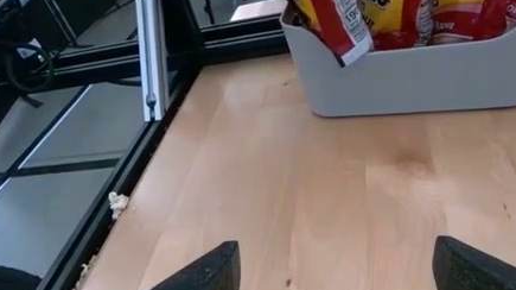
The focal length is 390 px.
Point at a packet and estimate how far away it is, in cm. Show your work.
Location: (470, 6)
Edges: (433, 14), (505, 14)
Apparent size = 505 − 433 = 72 px
True size ≈ 4.7 cm
Distance = focal length × true size / apparent size = 390 × 4.7 / 72 = 25.5 cm
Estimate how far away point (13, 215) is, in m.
1.67
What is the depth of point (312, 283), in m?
0.21
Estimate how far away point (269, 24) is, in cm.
43.2
